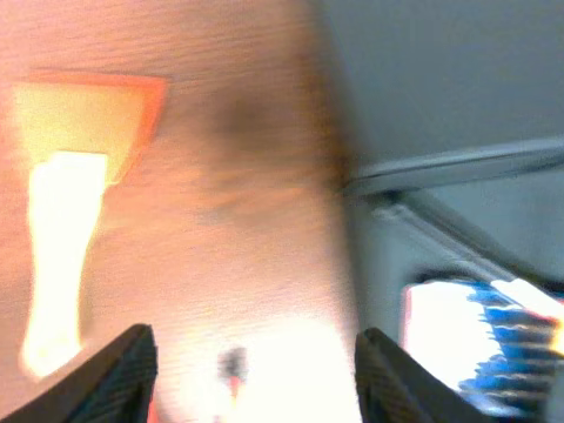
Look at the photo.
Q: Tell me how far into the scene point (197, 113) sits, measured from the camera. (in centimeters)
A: 25.2
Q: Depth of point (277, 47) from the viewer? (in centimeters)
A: 25.7
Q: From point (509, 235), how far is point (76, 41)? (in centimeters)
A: 31.4
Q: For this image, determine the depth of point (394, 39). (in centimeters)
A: 20.7
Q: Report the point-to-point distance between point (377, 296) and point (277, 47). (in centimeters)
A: 17.6
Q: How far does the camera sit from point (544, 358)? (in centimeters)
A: 23.7
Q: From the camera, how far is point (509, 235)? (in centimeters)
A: 24.8
